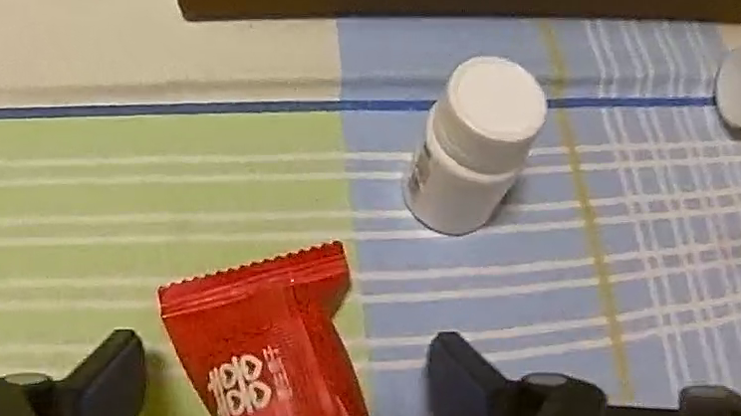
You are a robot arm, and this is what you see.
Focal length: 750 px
> Compared to the red sweet wrapper, which way vertically is the small white pill bottle in the image, down or up?
Up
> relative to the small white pill bottle, is the red sweet wrapper left or right in the picture?
Left
> Is the small white pill bottle too wide for a parallel gripper with a 60 millimeters stroke?
Nope
